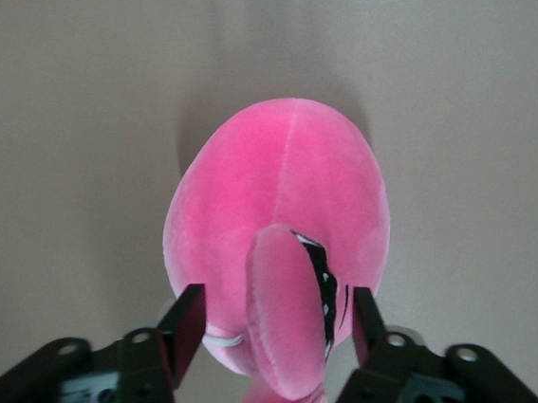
To line the gripper up with the pink toy, it should move 0.3 cm to the left and 4.2 cm up.
